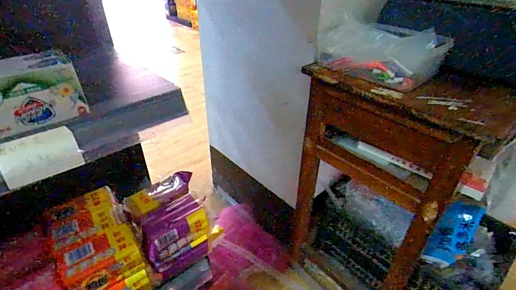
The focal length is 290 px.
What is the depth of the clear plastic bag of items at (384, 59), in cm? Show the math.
Edge pixels: (318, 44), (444, 58)
Real size ≈ 25.9 cm
Apparent size = √((444 - 318)² + (58 - 44)²) = 127 px
Depth = focal length · real size / apparent size = 290 · 25.9 / 127 = 59.1 cm
